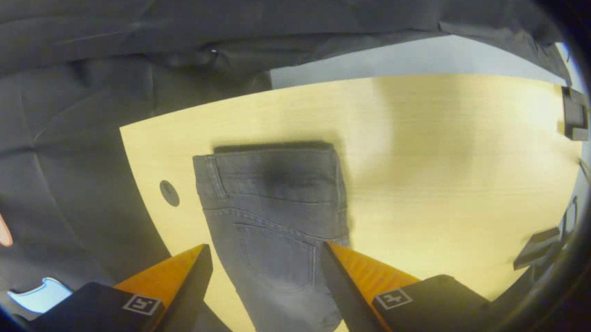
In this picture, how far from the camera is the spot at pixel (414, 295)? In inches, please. 2.8 in
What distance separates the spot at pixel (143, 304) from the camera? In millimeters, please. 55 mm
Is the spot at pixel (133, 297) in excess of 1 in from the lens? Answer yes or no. yes
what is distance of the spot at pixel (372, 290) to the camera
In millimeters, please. 88 mm
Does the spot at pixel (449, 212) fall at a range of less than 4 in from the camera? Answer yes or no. no
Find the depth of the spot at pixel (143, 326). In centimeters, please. 4.3 cm
